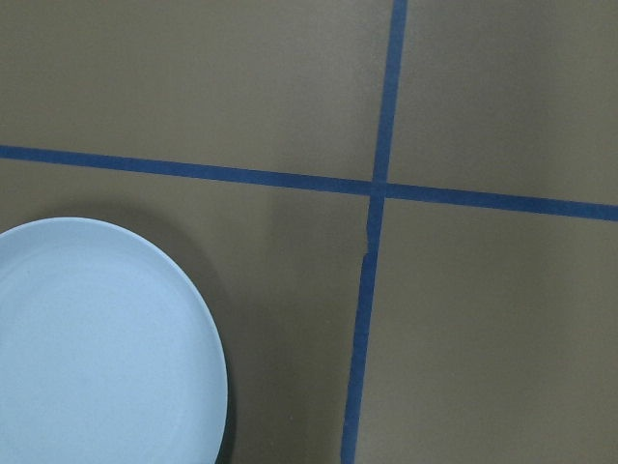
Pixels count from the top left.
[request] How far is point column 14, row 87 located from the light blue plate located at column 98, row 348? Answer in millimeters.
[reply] My estimate is 213 mm.
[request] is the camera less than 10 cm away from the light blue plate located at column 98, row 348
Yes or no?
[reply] no
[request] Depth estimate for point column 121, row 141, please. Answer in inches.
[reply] 13.1 in from the camera.
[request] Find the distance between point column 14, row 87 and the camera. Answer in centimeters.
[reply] Approximately 34.7 cm.
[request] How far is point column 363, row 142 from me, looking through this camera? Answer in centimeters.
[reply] Its depth is about 30.9 cm.
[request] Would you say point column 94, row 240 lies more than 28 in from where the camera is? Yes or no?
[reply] no
